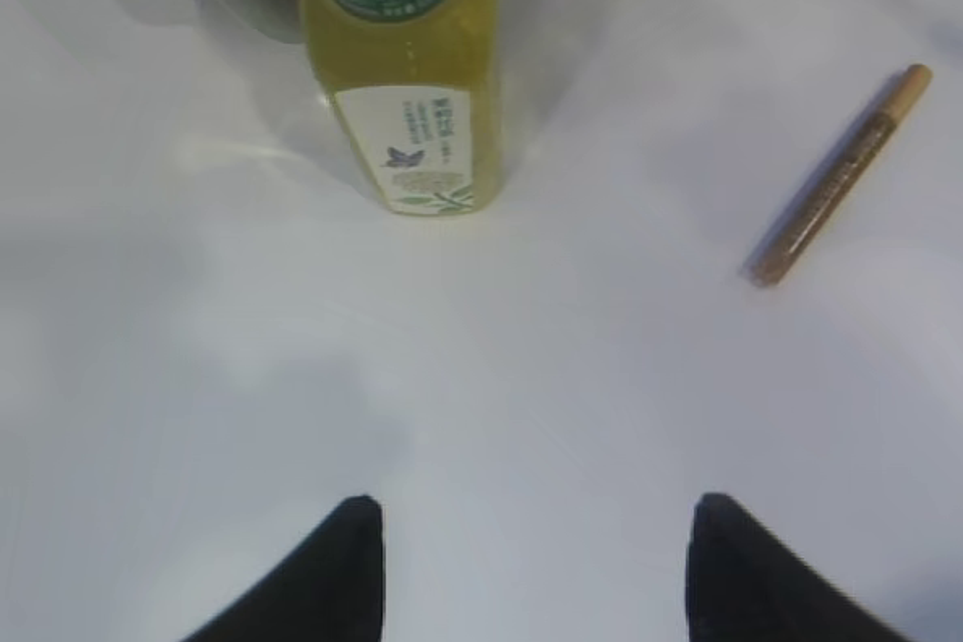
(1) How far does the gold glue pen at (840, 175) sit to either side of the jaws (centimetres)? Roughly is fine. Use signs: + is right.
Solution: +14
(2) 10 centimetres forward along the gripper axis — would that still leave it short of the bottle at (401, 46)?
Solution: Yes.
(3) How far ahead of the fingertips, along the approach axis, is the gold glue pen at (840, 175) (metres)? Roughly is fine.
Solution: 0.27
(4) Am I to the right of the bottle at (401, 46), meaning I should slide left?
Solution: Yes.
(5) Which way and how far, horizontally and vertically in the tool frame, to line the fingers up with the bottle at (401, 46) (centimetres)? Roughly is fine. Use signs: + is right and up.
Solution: -4, +7
